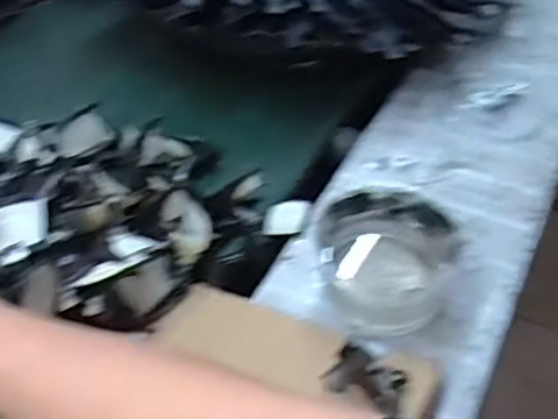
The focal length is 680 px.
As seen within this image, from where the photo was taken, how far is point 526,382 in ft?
4.728

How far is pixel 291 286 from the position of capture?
23.09 inches

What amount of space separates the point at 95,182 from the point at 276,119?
265 millimetres

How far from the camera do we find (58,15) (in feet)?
3.305

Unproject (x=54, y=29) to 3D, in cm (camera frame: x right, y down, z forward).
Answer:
(-34.1, -27.2, 101.6)

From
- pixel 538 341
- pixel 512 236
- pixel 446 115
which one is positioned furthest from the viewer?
pixel 538 341

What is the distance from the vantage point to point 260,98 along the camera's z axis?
0.831 meters

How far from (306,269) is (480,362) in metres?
0.162

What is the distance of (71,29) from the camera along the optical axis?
102.0 centimetres

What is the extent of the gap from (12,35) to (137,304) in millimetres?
634

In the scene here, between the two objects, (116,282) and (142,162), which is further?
(142,162)

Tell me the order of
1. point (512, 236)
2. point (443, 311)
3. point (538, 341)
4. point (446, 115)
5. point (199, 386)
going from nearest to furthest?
1. point (199, 386)
2. point (443, 311)
3. point (512, 236)
4. point (446, 115)
5. point (538, 341)

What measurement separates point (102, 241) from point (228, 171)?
202 millimetres

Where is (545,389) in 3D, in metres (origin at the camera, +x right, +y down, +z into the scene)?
(0.553, 0.373, 1.420)

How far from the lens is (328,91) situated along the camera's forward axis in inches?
32.52

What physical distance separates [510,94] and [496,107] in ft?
0.092

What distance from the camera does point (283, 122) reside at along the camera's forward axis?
796mm

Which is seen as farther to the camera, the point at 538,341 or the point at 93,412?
the point at 538,341

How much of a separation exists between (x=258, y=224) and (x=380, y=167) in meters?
0.150

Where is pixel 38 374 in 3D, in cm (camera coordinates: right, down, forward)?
(-11.6, 7.9, 32.3)

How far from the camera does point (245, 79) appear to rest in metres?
0.845

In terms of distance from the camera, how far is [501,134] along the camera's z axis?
28.63 inches

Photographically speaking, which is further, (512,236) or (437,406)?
(512,236)
